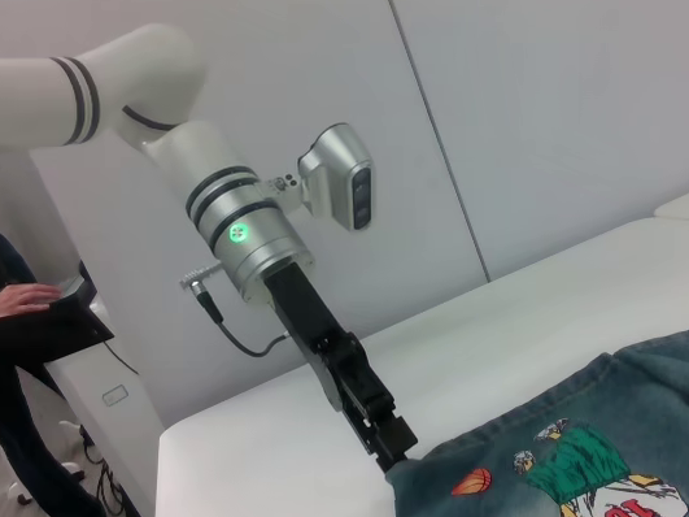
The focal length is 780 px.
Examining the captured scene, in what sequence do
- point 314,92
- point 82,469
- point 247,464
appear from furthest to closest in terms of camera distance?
point 82,469
point 314,92
point 247,464

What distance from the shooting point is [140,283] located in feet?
2.63

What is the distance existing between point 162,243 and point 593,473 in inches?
19.89

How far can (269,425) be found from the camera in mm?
703

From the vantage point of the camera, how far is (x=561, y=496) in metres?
0.42

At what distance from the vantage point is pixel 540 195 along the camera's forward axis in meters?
0.88

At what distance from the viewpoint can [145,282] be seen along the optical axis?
31.61 inches

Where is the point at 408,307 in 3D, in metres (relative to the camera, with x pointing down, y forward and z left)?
(0.054, 0.872, -0.071)

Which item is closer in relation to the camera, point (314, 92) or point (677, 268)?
point (677, 268)

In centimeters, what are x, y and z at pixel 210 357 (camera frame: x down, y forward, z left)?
(10.4, 82.9, 14.0)

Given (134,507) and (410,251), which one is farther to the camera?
(134,507)

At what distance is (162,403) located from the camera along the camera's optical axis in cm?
82.9

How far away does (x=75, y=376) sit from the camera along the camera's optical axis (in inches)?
78.48

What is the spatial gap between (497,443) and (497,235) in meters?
0.41

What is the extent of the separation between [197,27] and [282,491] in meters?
0.46

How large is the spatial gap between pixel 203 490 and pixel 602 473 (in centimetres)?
32.6

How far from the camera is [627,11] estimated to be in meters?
0.87

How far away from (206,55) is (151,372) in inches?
12.82

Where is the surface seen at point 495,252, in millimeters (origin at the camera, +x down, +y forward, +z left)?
(-7, 883, -170)

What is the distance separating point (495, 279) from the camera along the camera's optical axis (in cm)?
88.7

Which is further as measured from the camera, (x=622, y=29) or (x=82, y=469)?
(x=82, y=469)

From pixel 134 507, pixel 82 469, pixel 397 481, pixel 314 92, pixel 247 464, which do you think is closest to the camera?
pixel 397 481

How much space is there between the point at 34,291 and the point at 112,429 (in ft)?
1.38
